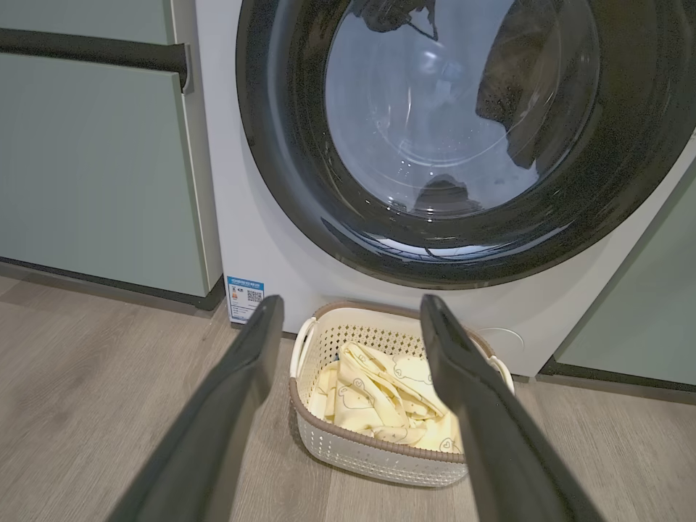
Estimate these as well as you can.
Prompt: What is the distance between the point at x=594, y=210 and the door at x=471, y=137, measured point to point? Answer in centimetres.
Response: approximately 17.0 centimetres

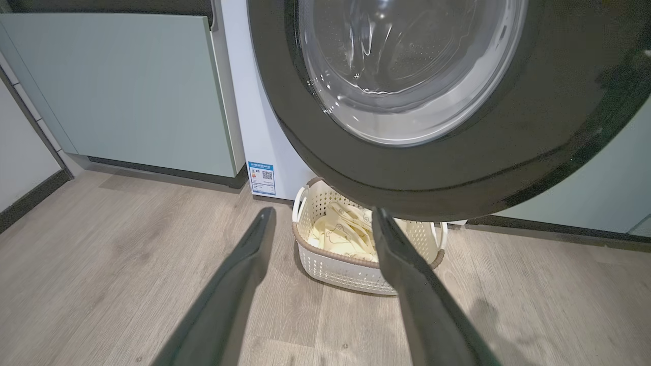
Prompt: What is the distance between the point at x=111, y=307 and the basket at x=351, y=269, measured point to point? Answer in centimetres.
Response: approximately 52.0 centimetres

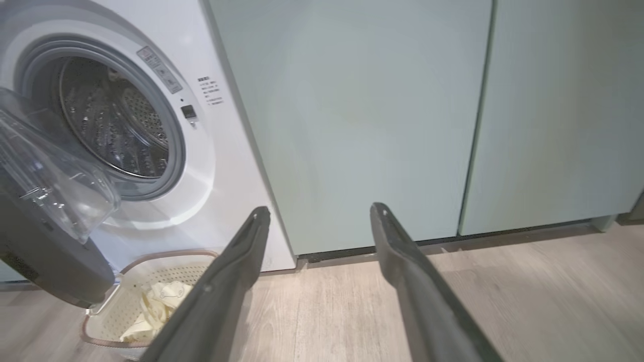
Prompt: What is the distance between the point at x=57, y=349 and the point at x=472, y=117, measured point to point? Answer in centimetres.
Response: approximately 117.7 centimetres

